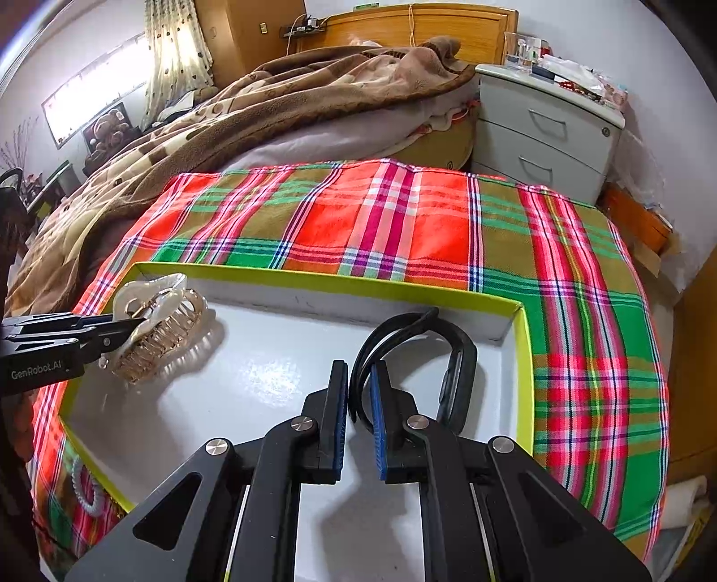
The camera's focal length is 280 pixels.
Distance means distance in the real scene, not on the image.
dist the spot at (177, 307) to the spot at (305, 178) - 18 cm.
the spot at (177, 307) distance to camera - 14 cm.
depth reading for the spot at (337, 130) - 44 cm.
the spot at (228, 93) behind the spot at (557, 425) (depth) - 73 cm.
